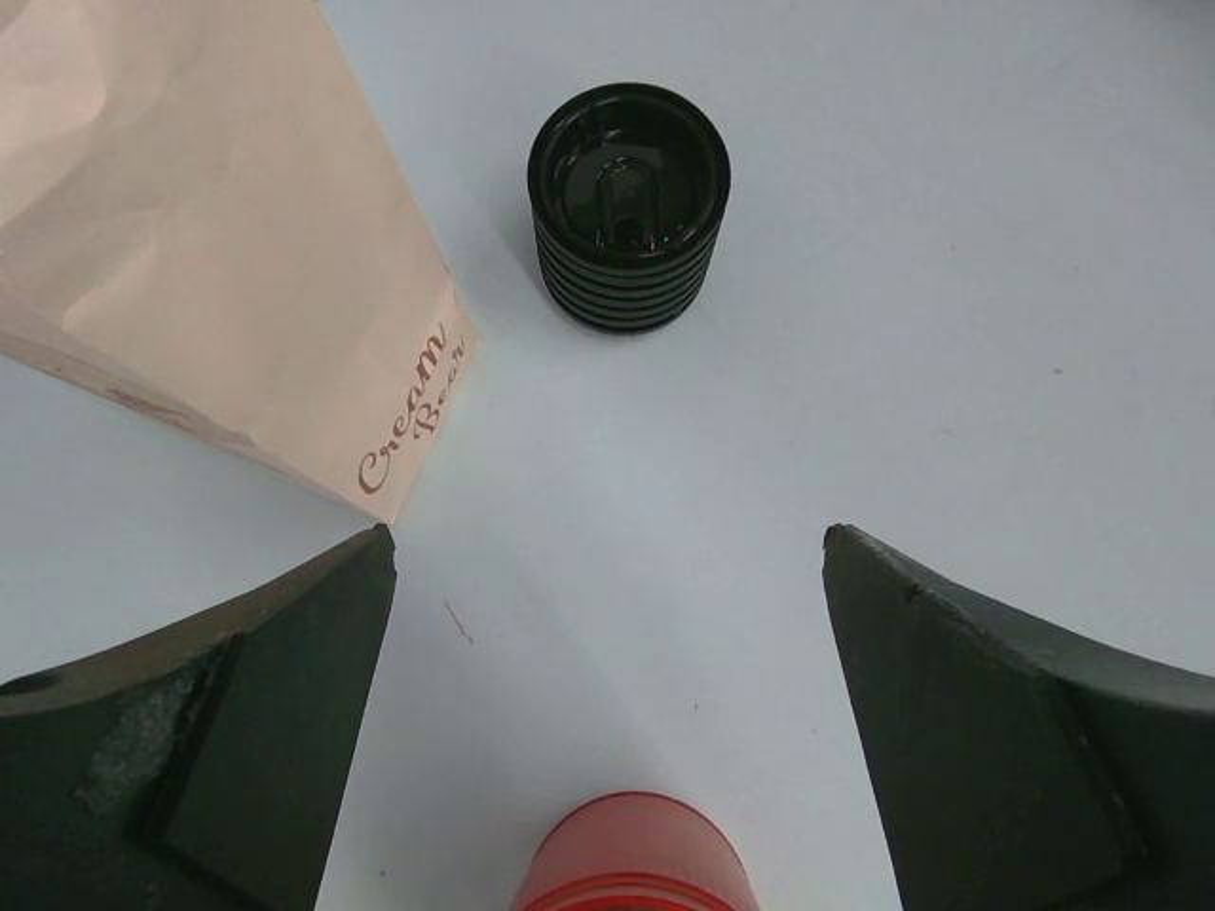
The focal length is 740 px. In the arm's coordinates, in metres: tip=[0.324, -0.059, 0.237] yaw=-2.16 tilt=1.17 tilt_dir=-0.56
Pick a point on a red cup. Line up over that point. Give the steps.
Red cup: pixel (631, 853)
Where the gripper would land: (641, 626)
Gap right in the picture ≈ -0.002 m
Gap up in the picture ≈ -0.080 m
Picture right, in the arm's axes = (cos(yaw), sin(yaw)) = (cos(-2.16), sin(-2.16)) = (-0.556, -0.831)
Picture up, in the arm's axes = (-sin(yaw), cos(yaw)) = (0.831, -0.556)
Move = gap right × picture right + gap up × picture up = -0.002 × (-0.556, -0.831) + (-0.080) × (0.831, -0.556) = (-0.065, 0.046) m
Target = tip + move = (0.324, -0.059) + (-0.065, 0.046) = (0.259, -0.013) m
Distance to move = √((-0.065)² + 0.046²) = 0.080 m
Lined up before the move (within 0.02 m)? 0.080 ≥ 0.02, so no
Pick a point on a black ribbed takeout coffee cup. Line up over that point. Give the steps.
Black ribbed takeout coffee cup: pixel (631, 166)
Where the gripper would land: (641, 626)
Gap right in the picture ≈ 0.000 m
Gap up in the picture ≈ 0.205 m
Picture right, in the arm's axes = (cos(yaw), sin(yaw)) = (cos(-2.16), sin(-2.16)) = (-0.556, -0.831)
Picture up, in the arm's axes = (-sin(yaw), cos(yaw)) = (0.831, -0.556)
Move = gap right × picture right + gap up × picture up = 0.000 × (-0.556, -0.831) + 0.205 × (0.831, -0.556) = (0.170, -0.114) m
Target = tip + move = (0.324, -0.059) + (0.170, -0.114) = (0.494, -0.173) m
Distance to move = √(0.170² + (-0.114)²) = 0.205 m
Lined up before the move (within 0.02 m)? 0.205 ≥ 0.02, so no
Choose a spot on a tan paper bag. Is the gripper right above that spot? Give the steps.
Tan paper bag: pixel (221, 264)
Where the gripper would land: (641, 626)
Gap right in the picture ≈ -0.107 m
Gap up in the picture ≈ 0.083 m
Picture right, in the arm's axes = (cos(yaw), sin(yaw)) = (cos(-2.16), sin(-2.16)) = (-0.556, -0.831)
Picture up, in the arm's axes = (-sin(yaw), cos(yaw)) = (0.831, -0.556)
Move = gap right × picture right + gap up × picture up = -0.107 × (-0.556, -0.831) + 0.083 × (0.831, -0.556) = (0.128, 0.043) m
Target = tip + move = (0.324, -0.059) + (0.128, 0.043) = (0.452, -0.016) m
Distance to move = √(0.128² + 0.043²) = 0.135 m
Lined up (within 0.02 m)? 0.135 ≥ 0.02, so no
